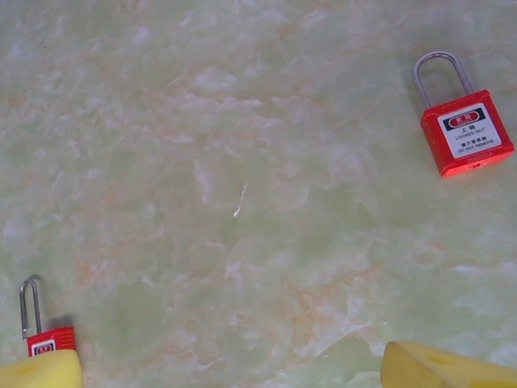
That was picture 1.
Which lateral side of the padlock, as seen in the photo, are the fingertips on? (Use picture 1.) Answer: left
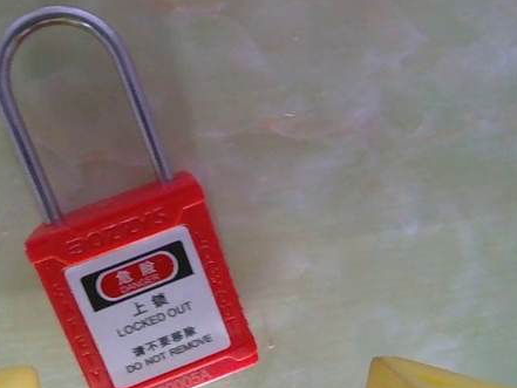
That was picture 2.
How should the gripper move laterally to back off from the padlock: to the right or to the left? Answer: right
